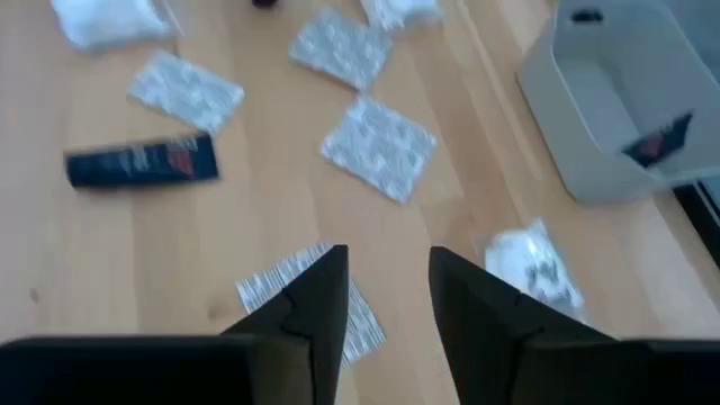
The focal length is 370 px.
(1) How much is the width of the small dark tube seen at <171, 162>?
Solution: approximately 0.032 meters
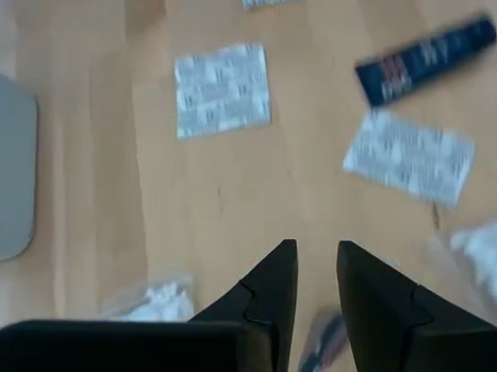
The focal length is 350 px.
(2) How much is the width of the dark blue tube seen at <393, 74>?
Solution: approximately 0.032 meters
